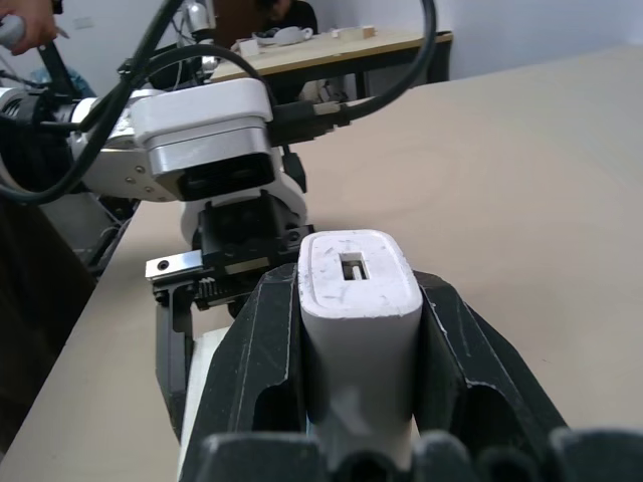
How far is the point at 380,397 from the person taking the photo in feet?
0.242

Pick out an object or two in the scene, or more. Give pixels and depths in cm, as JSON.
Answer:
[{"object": "white charger", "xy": [357, 302], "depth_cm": 7.0}]

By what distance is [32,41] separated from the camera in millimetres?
688

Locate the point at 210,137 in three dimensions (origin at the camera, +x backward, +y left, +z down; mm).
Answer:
(-135, 36, -35)

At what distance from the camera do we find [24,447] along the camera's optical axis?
0.175 meters

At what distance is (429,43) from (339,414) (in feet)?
0.549

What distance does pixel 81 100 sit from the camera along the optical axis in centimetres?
23.9

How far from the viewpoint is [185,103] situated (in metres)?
0.133

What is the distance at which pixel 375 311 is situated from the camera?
0.222 feet

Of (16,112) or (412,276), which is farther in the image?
(16,112)

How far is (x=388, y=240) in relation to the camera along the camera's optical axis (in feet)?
0.297

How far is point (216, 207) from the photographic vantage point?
180 millimetres

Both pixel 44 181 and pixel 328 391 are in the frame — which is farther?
pixel 44 181

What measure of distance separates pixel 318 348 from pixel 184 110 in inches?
3.89

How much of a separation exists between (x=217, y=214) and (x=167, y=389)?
7.4 cm

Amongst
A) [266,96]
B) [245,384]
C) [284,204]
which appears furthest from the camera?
[284,204]

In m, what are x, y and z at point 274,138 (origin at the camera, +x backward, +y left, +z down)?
(-0.156, 0.016, -0.040)
